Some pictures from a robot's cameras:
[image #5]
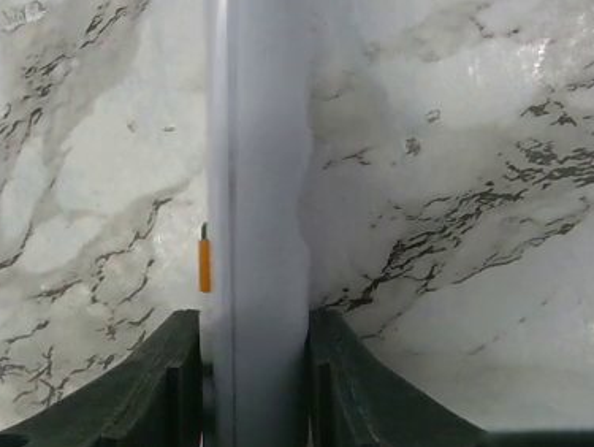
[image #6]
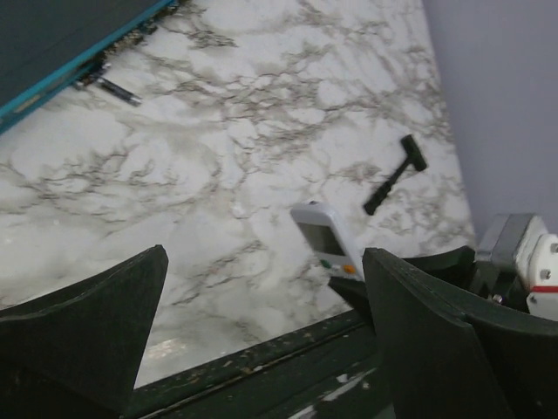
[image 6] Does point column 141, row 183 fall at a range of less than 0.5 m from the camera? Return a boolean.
true
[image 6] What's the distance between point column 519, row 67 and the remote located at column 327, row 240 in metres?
approximately 0.688 m
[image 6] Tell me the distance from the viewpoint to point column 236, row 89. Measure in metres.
approximately 0.438 m
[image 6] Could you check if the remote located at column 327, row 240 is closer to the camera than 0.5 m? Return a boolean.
true
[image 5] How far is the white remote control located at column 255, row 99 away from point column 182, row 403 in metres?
approximately 0.052 m
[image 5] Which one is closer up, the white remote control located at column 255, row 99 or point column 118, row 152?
the white remote control located at column 255, row 99
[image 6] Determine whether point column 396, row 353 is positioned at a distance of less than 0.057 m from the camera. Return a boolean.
false
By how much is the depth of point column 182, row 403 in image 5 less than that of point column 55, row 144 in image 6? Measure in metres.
0.205 m
